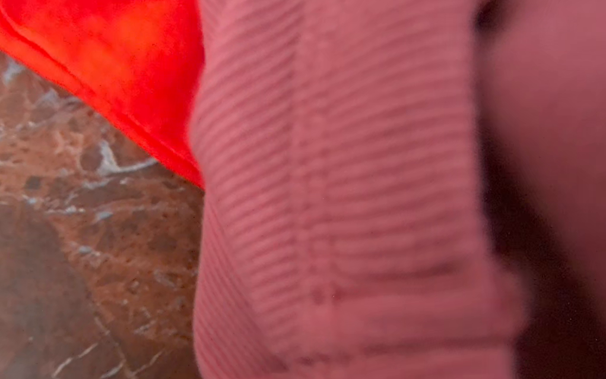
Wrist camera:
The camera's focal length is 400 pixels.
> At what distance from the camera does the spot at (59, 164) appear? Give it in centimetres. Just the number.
8.6
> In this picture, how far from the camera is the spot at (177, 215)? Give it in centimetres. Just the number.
9.4
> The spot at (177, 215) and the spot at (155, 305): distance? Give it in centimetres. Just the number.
2.1
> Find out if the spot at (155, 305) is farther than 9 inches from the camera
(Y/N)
N
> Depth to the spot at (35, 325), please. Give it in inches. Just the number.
3.1
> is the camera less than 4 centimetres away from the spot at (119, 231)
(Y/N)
N
